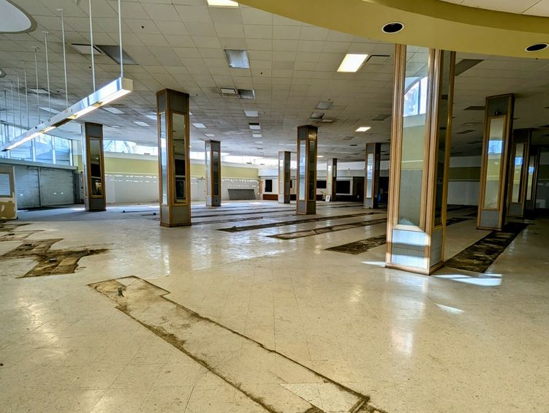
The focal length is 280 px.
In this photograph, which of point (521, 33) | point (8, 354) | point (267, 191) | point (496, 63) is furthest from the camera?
point (267, 191)

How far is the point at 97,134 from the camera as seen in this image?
14.5 metres

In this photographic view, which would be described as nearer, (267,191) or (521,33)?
(521,33)

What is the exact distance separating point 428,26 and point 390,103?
280 inches

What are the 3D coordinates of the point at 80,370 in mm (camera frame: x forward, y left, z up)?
(2026, 1387, -1189)

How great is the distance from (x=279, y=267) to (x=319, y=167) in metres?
28.4

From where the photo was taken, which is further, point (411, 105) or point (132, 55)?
point (132, 55)

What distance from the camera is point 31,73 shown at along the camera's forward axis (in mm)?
8294

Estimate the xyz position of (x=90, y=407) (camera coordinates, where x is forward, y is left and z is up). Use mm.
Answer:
(1663, 1091, -1202)

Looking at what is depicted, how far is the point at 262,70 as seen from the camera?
289 inches

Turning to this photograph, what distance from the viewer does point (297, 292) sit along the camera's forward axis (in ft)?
11.6

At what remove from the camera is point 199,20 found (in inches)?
208

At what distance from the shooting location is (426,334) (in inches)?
96.2

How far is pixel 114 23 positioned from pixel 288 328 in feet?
20.7

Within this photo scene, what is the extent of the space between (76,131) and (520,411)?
67.9ft

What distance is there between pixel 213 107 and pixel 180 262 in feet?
25.2

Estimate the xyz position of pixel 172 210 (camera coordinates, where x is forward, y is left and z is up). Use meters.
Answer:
(9.32, 3.34, -0.17)

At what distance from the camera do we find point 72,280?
160 inches

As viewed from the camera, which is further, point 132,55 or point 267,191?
point 267,191

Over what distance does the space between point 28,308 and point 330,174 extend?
84.8 feet

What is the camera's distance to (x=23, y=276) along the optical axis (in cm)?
423

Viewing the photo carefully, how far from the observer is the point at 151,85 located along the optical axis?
8.85 m

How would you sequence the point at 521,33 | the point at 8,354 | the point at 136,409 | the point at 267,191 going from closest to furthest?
1. the point at 136,409
2. the point at 8,354
3. the point at 521,33
4. the point at 267,191
